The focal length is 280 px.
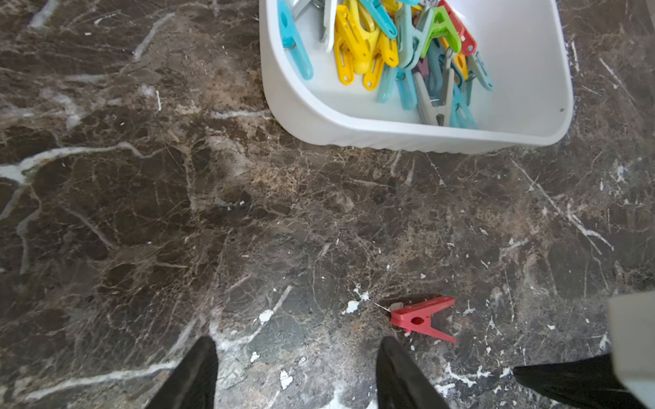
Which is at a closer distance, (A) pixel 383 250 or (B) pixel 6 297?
(B) pixel 6 297

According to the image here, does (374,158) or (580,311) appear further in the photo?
(580,311)

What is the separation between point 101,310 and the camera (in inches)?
5.62

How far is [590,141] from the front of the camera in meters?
0.373

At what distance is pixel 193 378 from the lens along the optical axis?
7.3 centimetres

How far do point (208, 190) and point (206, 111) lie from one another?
0.164ft

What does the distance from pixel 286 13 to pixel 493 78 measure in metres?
0.208

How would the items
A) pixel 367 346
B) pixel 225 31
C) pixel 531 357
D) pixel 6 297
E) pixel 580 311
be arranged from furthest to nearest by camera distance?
pixel 580 311 > pixel 531 357 > pixel 367 346 > pixel 225 31 > pixel 6 297

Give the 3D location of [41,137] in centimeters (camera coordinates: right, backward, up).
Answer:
(-15.7, -13.7, 3.4)

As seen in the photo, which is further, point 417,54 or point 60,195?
point 417,54

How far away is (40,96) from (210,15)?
11.3cm

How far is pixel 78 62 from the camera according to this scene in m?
0.148

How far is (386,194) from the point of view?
0.769 feet

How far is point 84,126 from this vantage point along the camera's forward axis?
146mm

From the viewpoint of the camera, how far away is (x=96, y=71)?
151mm

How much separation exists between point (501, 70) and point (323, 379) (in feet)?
0.962

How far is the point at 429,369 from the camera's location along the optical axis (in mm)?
233

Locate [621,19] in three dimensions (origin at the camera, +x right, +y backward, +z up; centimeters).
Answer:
(41.6, -44.8, 25.0)

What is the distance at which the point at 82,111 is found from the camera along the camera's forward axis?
14.7 centimetres

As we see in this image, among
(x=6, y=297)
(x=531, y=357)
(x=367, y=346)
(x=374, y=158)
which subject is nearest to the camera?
(x=6, y=297)

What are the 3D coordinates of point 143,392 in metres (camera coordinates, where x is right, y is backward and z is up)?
(-0.101, -0.149, -0.096)

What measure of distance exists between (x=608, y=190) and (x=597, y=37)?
0.198 m

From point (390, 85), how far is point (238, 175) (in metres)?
0.137
